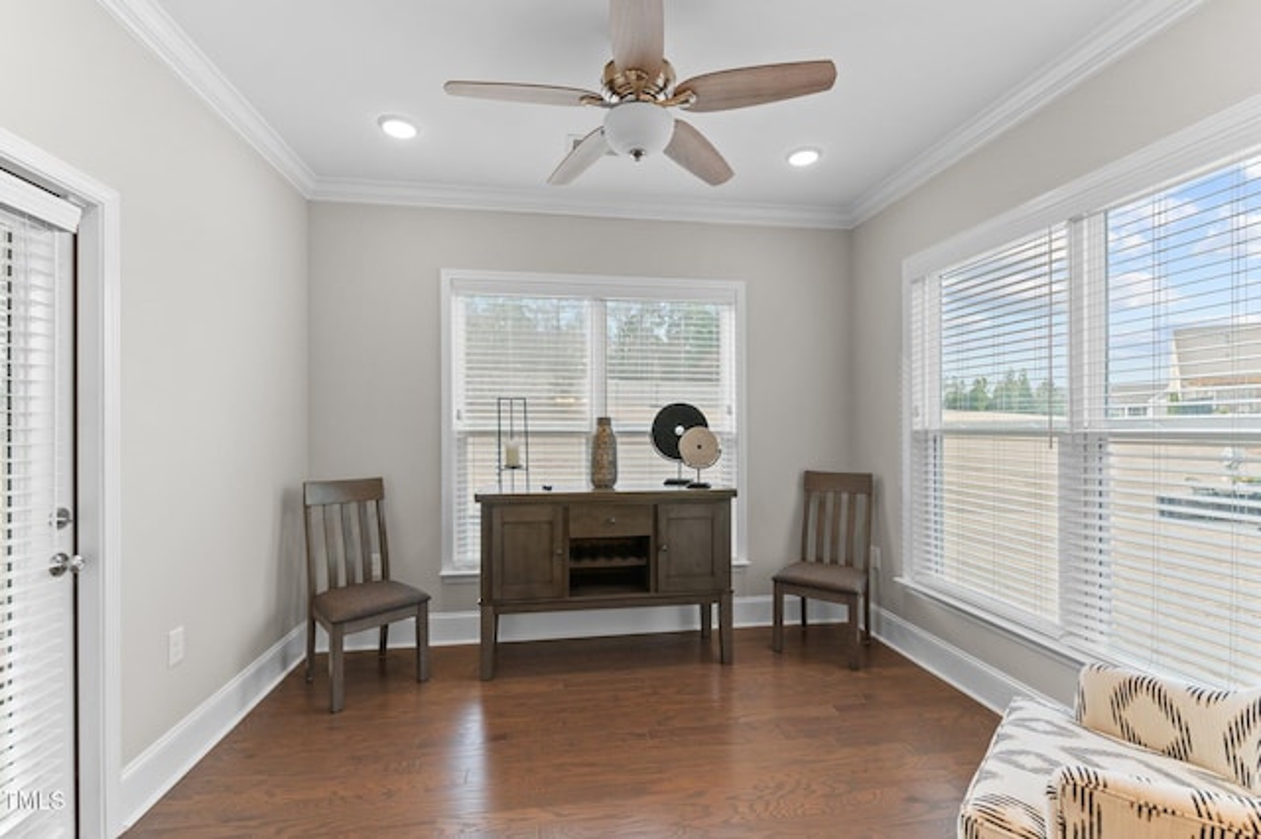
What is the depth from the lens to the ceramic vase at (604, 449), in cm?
348.6
